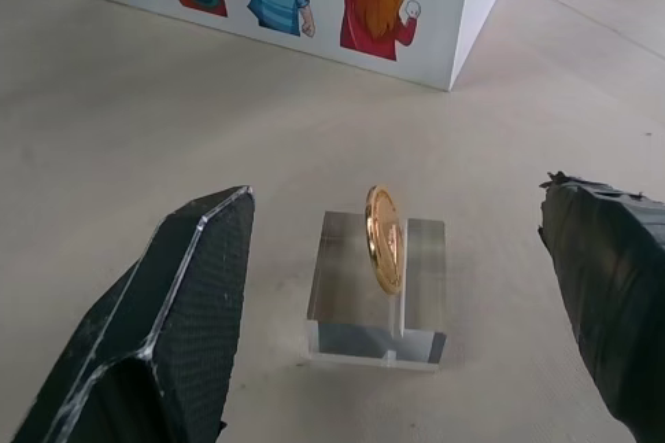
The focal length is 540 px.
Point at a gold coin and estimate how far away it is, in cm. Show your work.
Pixel: (384, 226)
Edge pixels: (379, 186), (391, 294)
Apparent size = sqrt((391 - 379)^2 + (294 - 186)^2) = 109 px
True size: about 2.3 cm
Depth = focal length * true size / apparent size = 540 * 2.3 / 109 = 11.4 cm
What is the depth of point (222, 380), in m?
0.08
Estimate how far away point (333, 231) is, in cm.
13.2
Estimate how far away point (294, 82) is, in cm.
19.8
